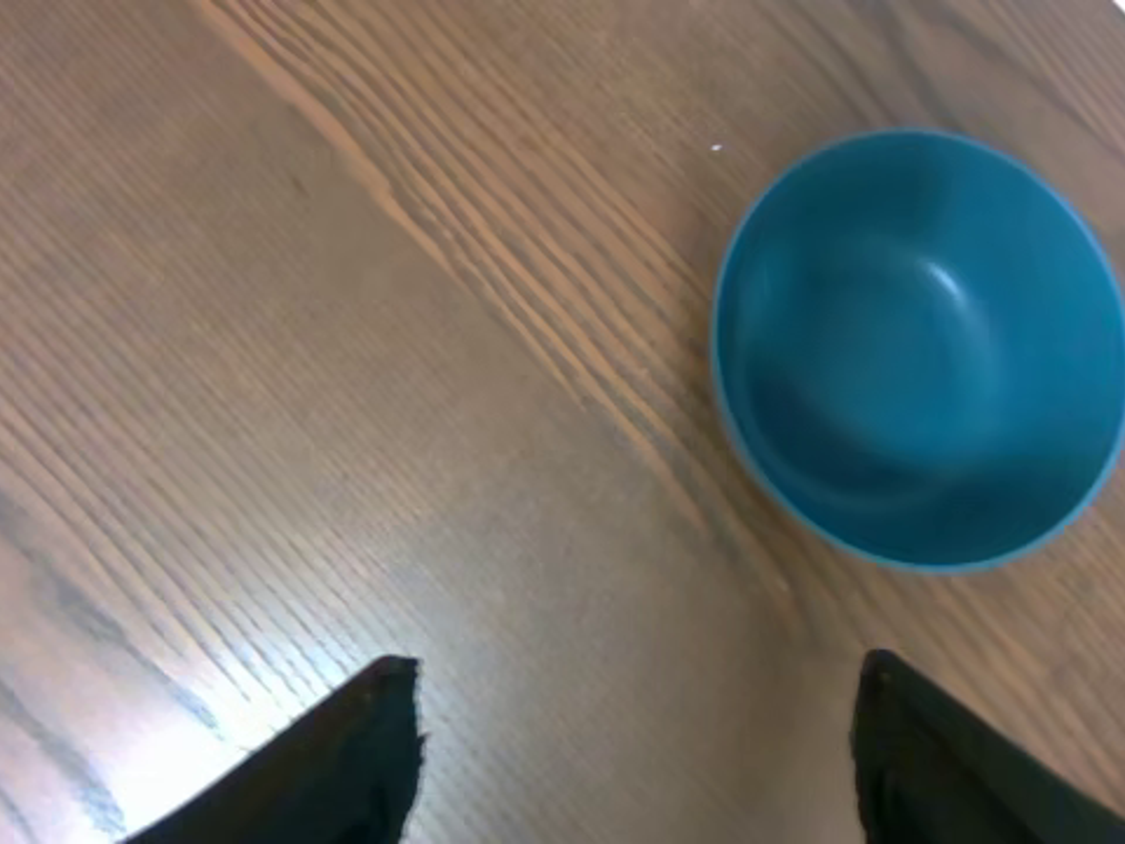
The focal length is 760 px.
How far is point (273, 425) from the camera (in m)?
0.309
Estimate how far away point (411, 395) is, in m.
0.319
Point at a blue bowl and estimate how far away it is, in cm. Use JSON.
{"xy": [924, 350], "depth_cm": 35.0}
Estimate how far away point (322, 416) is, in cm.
31.3
